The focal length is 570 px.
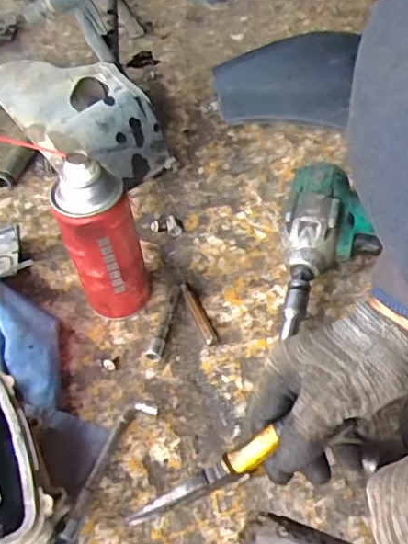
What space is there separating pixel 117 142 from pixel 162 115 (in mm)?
155

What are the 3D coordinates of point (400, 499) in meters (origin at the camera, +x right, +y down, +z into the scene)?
(0.116, 0.134, 0.345)

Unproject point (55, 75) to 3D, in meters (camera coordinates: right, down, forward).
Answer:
(-0.172, -0.227, 0.650)

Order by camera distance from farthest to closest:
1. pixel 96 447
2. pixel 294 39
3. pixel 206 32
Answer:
pixel 206 32, pixel 294 39, pixel 96 447

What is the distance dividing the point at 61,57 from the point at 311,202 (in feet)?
1.748

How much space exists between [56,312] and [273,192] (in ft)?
0.876

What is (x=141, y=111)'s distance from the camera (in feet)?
1.960

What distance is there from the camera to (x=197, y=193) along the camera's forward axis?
0.640m

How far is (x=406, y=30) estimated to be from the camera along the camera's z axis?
15.6 centimetres

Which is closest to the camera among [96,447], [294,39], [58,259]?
[96,447]

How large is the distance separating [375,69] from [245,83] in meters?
0.554

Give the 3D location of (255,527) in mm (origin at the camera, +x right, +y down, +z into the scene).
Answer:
(34, 165, 381)

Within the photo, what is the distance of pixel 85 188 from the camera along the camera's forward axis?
0.424 metres

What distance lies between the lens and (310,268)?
518mm

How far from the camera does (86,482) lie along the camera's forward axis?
44.6cm

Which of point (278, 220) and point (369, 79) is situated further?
point (278, 220)

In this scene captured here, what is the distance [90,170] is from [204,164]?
26.8 centimetres

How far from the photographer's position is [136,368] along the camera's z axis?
0.510 metres

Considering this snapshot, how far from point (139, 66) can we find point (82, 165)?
442 mm

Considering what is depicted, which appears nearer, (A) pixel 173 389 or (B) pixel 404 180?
(B) pixel 404 180

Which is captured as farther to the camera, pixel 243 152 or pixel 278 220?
pixel 243 152

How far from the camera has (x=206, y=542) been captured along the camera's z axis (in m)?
0.423

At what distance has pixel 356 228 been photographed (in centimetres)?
53.7
